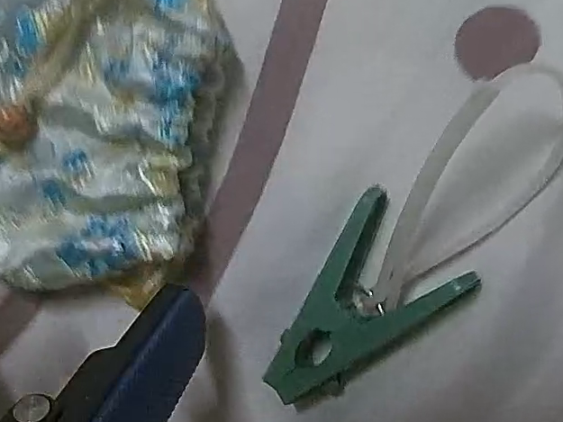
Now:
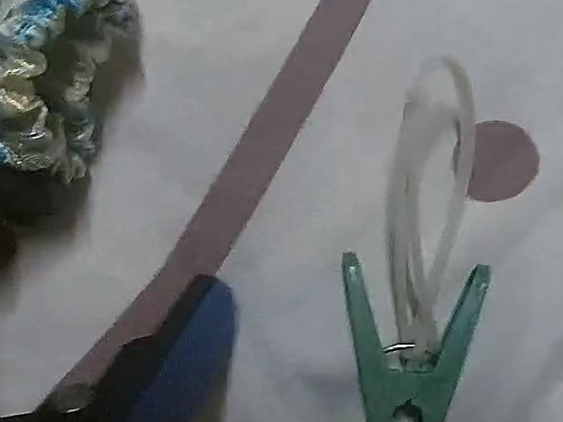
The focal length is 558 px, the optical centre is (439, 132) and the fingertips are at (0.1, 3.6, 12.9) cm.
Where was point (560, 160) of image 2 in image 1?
[560, 29]
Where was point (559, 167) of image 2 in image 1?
[560, 36]
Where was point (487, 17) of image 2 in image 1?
out of view
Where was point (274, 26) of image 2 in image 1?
out of view
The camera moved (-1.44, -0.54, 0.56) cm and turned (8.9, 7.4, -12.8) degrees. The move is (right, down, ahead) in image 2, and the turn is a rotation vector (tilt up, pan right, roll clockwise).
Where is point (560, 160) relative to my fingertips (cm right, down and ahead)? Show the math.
In image 1: (560, 29)
Lens distortion: small
Corrected for the turn = (560, 29) rotated by (-8.9, -7.4, 12.8) degrees = (495, 138)
Parallax in x = 495 - 560 = -65 px
Pixels from centre = 495 - 439 = 56 px
Depth = (focal length * move right - pixels from centre * move ahead) / parallax = (558 * (-1.44) - 56 * 0.56) / (-65) = (-803.52 - 31.36) / (-65) = -834.88 / (-65) = 12.8 cm
Right of the camera = (x - centre x) * depth / focal length = (560 - 439) * 12.8 / 558 = 2.8 cm
Down from the camera = (y - centre y) * depth / focal length = (160 - 132) * 12.8 / 558 = 0.6 cm
Offset = (right, down, depth) - fingertips = (2.8, 0.6, 12.8) - (0.1, 3.6, 12.9) = (2.7, -3.0, -0.1) cm
Would the fingertips close on that exact spot? no
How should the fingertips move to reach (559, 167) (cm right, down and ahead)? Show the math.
In image 1: (560, 36)
Lens distortion: small
Corrected for the turn = (560, 36) rotated by (-8.9, -7.4, 12.8) degrees = (494, 144)
Parallax in x = 494 - 559 = -65 px
Pixels from centre = 494 - 439 = 55 px
Depth = (focal length * move right - pixels from centre * move ahead) / parallax = (558 * (-1.44) - 55 * 0.56) / (-65) = (-803.52 - 30.8) / (-65) = -834.32 / (-65) = 12.8 cm
Right of the camera = (x - centre x) * depth / focal length = (559 - 439) * 12.8 / 558 = 2.8 cm
Down from the camera = (y - centre y) * depth / focal length = (167 - 132) * 12.8 / 558 = 0.8 cm
Offset = (right, down, depth) - fingertips = (2.8, 0.8, 12.8) - (0.1, 3.6, 12.9) = (2.7, -2.8, -0.1) cm
Would the fingertips close on that exact spot? no
